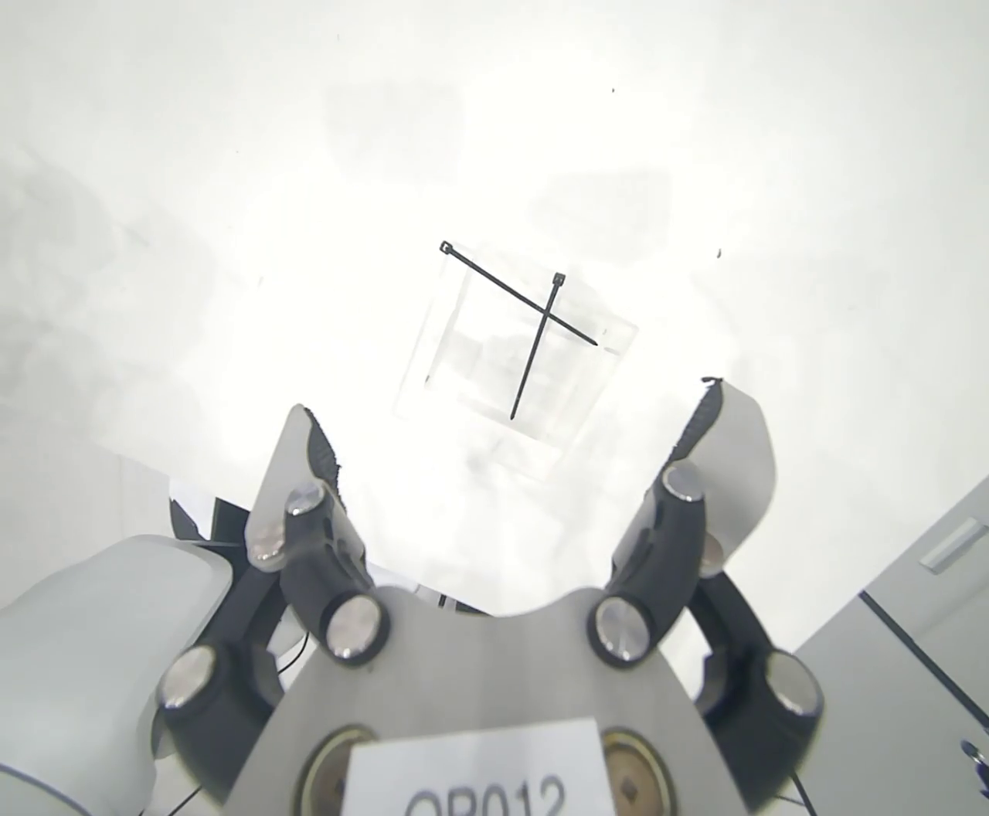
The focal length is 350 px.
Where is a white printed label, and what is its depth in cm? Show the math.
Position in the image: (547, 769)
Edges: (349, 767), (605, 767)
Size in the image = 605 - 349 = 256 px
True size ≈ 3.3 cm
Distance from the camera = focal length · true size / size in the image = 350 · 3.3 / 256 = 4.5 cm
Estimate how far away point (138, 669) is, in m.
0.325
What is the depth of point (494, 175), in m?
0.176
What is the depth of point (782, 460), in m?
0.206
